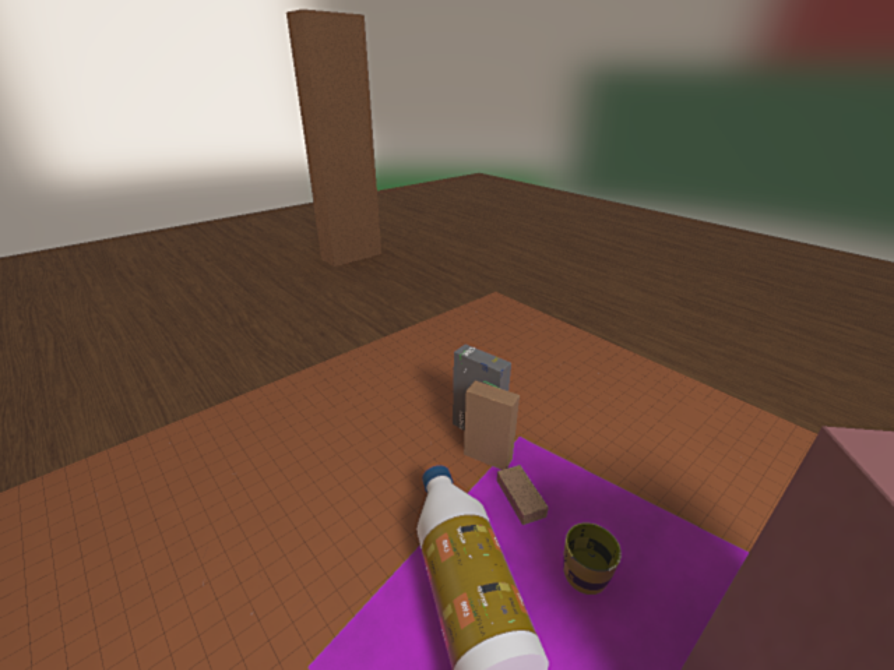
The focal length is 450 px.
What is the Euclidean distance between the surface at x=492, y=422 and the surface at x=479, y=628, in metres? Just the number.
0.213
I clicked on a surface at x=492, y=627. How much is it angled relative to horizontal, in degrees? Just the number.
6
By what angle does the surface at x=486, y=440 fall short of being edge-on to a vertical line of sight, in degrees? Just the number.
0
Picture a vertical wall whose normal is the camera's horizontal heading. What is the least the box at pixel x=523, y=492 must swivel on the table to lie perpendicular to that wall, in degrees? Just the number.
20
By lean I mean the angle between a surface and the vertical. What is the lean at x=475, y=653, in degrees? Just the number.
54
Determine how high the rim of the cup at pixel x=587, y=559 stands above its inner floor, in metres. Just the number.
0.037
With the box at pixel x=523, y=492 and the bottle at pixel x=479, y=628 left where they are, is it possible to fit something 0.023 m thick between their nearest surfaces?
yes
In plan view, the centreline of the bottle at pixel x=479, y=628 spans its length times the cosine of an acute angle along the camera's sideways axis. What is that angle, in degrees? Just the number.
74
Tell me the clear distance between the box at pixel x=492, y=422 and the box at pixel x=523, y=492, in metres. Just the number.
0.009
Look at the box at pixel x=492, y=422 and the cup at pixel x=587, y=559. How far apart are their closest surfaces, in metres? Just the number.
0.113
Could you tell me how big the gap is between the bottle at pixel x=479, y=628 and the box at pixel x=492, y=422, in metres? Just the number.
0.060
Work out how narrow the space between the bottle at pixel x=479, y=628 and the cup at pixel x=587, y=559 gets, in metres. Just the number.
0.055
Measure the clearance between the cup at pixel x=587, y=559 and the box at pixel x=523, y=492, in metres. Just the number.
0.043
